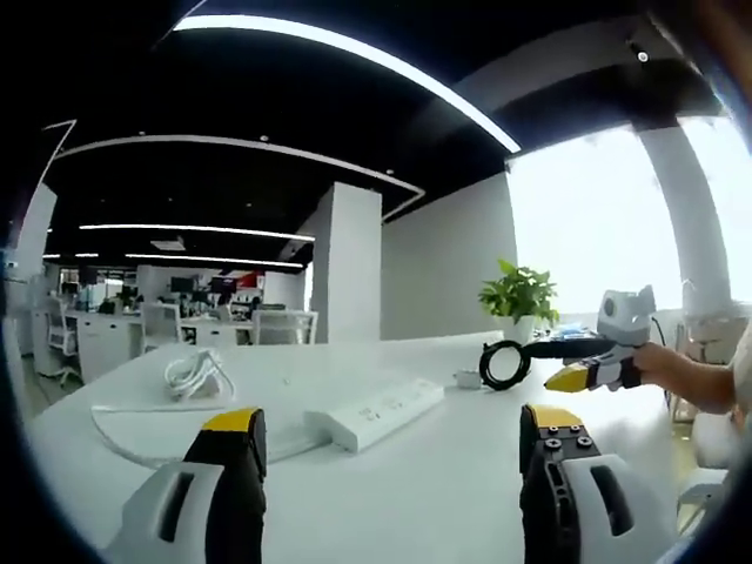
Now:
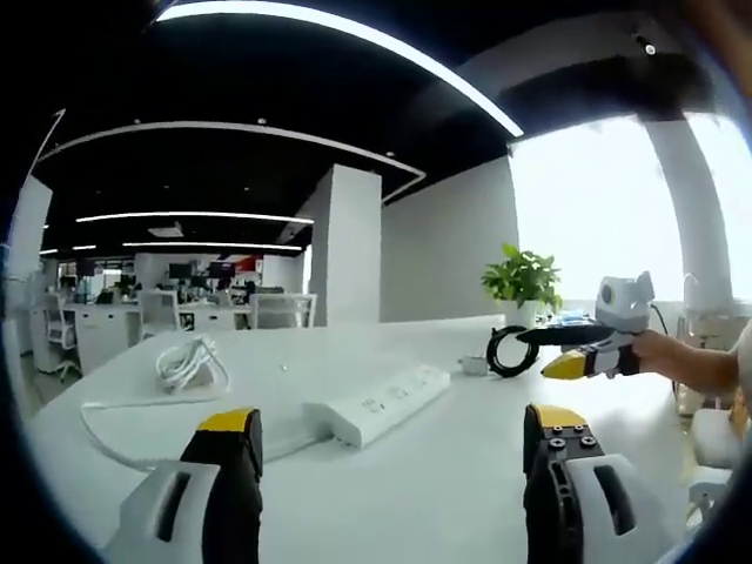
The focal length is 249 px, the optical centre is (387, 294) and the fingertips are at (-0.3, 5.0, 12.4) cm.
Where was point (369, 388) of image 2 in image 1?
[366, 398]
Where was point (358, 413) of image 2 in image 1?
[356, 420]
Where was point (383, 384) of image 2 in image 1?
[379, 395]
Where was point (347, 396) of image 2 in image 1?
[346, 405]
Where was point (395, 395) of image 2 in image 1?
[390, 405]
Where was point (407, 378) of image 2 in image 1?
[402, 391]
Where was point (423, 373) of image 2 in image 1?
[419, 385]
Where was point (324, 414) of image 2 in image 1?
[324, 421]
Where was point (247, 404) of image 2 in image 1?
[251, 405]
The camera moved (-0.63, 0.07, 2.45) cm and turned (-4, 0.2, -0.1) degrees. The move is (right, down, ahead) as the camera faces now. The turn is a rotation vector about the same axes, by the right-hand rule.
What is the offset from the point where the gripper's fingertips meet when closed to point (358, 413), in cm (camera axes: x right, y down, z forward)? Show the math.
Same point in image 1: (356, 420)
Lens distortion: too large to triangulate
Depth by eye ~ 23.0 cm
Right of the camera ~ -2.8 cm
Down from the camera ~ 11.9 cm
Offset = (right, down, depth) - fingertips = (-2.8, 11.9, 23.0) - (-0.3, 5.0, 12.4) = (-2.5, 6.9, 10.6) cm
Between the fingers? no
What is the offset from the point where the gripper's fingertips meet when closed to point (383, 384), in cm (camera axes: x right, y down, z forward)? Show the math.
Same point in image 1: (379, 395)
Lens distortion: small
Without the rotation = (379, 395) rotated by (4, -0.2, 0.1) degrees = (378, 375)
Parallax in y = 375 - 384 = -9 px, too small to triangulate
Depth by eye ~ 29.6 cm
Right of the camera ~ -0.4 cm
Down from the camera ~ 11.2 cm
Offset = (right, down, depth) - fingertips = (-0.4, 11.2, 29.6) - (-0.3, 5.0, 12.4) = (-0.1, 6.2, 17.2) cm
Between the fingers? no
